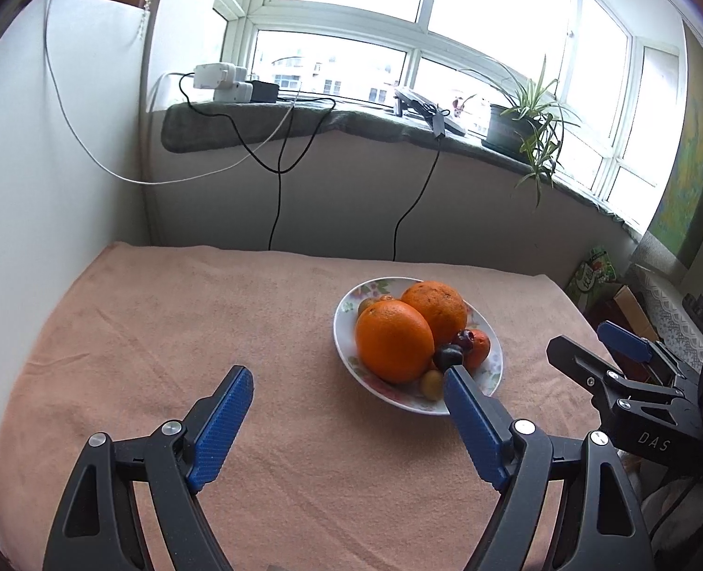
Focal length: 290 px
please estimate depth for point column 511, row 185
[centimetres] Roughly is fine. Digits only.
53
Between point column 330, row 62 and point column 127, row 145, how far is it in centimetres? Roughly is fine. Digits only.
99
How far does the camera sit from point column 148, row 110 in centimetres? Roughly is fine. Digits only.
33
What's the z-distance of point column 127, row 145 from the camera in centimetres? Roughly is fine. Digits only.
33
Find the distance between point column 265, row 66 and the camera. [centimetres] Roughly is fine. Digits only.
91
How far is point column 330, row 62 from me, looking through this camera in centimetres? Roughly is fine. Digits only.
95
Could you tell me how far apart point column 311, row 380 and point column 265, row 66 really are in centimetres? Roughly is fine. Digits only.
126
